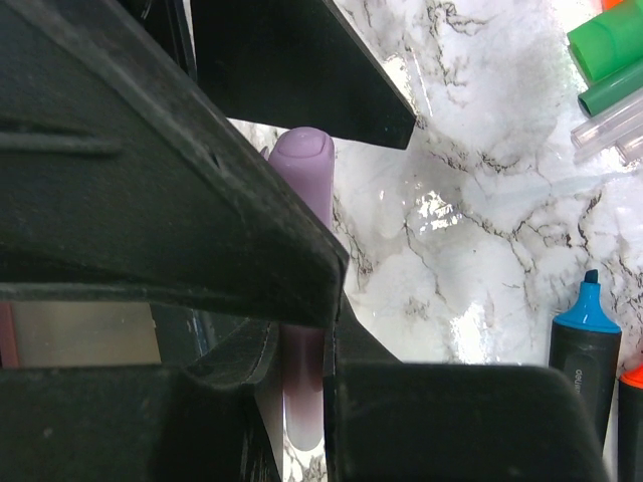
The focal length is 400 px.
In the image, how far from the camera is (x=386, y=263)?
0.25 metres

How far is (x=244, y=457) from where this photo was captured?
6.4 cm

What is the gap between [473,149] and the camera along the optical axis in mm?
215

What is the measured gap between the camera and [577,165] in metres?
0.19

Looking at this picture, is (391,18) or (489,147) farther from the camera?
(391,18)

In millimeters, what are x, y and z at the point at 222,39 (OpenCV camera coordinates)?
(-33, -66, 127)

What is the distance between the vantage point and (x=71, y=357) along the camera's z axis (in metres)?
0.47

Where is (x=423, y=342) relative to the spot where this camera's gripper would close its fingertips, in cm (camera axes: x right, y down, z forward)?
(6.6, 4.1, 8.9)

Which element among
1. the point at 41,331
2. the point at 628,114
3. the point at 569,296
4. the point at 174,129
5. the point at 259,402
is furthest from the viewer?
the point at 41,331

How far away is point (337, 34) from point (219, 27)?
3.9 cm

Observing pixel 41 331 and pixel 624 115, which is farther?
pixel 41 331

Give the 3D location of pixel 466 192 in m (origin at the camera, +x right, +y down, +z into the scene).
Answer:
(0.079, -0.028, 0.219)

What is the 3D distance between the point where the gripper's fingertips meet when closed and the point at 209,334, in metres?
0.22

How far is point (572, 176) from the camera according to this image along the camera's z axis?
0.19 m

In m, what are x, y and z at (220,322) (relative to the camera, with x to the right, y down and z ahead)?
(-0.088, 0.068, 0.334)

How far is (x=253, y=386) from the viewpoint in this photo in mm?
67

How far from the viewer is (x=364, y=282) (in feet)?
0.84

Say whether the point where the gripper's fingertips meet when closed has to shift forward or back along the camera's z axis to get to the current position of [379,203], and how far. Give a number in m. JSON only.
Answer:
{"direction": "forward", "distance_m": 0.099}

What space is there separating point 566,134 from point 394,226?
0.332 ft

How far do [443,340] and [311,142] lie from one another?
7.15 inches

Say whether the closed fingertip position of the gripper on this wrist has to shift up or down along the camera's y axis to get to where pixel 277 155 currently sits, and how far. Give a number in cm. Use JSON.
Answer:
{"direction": "up", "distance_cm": 3.8}

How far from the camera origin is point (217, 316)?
0.34 m

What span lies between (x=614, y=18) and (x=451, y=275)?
0.457 feet

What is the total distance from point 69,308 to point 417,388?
54.3 centimetres

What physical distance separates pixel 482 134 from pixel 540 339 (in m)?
0.11

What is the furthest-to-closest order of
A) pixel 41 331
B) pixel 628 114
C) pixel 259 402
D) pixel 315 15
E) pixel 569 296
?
1. pixel 41 331
2. pixel 569 296
3. pixel 628 114
4. pixel 315 15
5. pixel 259 402

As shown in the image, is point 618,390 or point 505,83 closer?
point 618,390
